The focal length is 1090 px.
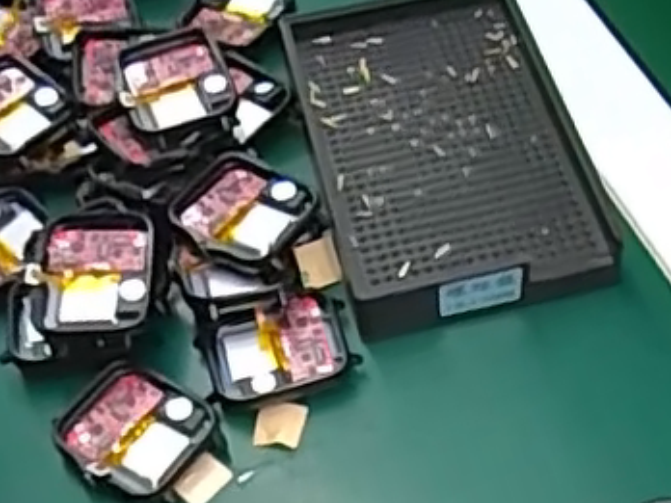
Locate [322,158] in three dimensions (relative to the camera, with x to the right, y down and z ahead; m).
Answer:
(-0.004, -0.033, 0.398)

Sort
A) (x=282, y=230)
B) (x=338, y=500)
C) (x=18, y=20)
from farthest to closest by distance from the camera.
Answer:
(x=18, y=20), (x=282, y=230), (x=338, y=500)

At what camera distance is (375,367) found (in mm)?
356

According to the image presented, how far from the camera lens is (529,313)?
0.36m

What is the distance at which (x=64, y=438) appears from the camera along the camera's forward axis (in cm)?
33.7

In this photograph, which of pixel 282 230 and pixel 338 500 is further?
pixel 282 230

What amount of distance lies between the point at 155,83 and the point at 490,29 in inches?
5.07

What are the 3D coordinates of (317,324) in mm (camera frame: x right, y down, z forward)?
(-6, 24, 355)

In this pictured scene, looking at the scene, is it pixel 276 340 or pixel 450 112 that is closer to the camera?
pixel 276 340

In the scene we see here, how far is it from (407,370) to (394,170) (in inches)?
2.92

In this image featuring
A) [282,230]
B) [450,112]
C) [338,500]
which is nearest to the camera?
[338,500]

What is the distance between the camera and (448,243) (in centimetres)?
36.4

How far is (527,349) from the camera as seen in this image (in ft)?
1.16

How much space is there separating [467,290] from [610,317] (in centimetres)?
5.0

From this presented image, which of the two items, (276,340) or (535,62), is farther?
(535,62)

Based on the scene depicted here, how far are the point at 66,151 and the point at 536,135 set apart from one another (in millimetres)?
169

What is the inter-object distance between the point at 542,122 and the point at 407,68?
5.8 cm

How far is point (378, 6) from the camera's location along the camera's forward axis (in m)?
0.43

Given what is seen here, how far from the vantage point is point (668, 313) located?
34.6 centimetres

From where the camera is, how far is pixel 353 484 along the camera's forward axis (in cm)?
33.0

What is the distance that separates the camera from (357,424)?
34.4 cm

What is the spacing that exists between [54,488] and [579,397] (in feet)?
0.54

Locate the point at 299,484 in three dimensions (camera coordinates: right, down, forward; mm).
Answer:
(-11, 71, 332)
